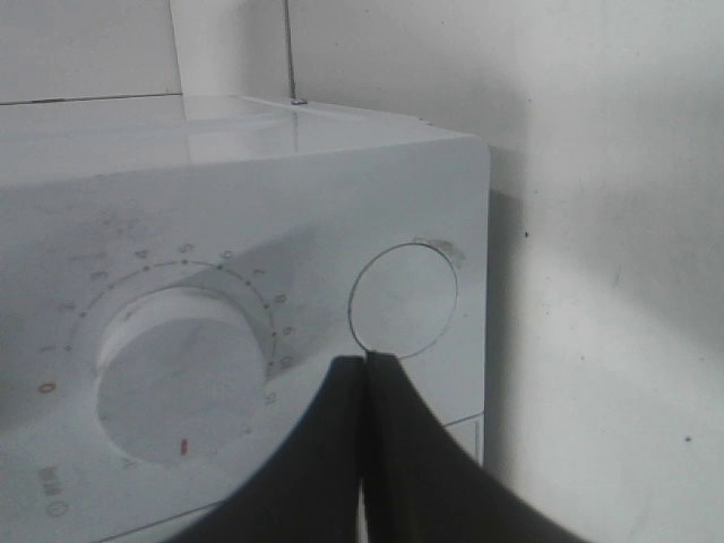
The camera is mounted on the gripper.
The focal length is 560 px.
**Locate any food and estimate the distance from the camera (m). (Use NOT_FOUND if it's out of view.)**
NOT_FOUND

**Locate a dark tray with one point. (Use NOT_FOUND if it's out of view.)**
NOT_FOUND

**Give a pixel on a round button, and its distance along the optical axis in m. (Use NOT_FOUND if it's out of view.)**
(404, 300), 0.162 metres

